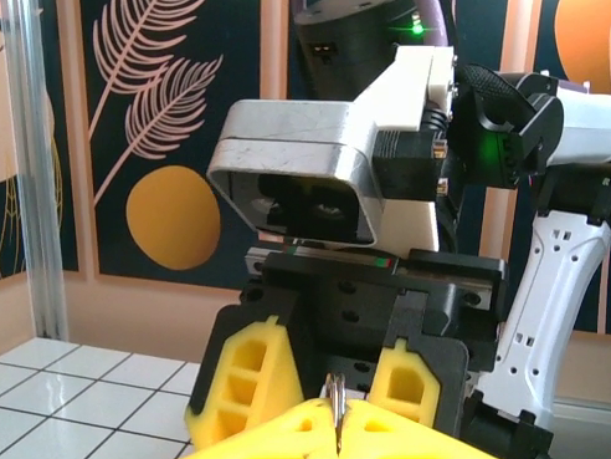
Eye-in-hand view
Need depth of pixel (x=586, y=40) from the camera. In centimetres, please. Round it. About 64 centimetres
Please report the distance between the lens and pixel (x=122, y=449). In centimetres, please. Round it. About 59 centimetres
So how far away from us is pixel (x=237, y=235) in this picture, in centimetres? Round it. About 83 centimetres
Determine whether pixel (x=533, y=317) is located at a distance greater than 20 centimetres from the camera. Yes
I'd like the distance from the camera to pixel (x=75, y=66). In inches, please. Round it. About 33 inches
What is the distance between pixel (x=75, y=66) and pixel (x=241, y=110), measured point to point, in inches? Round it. About 33 inches
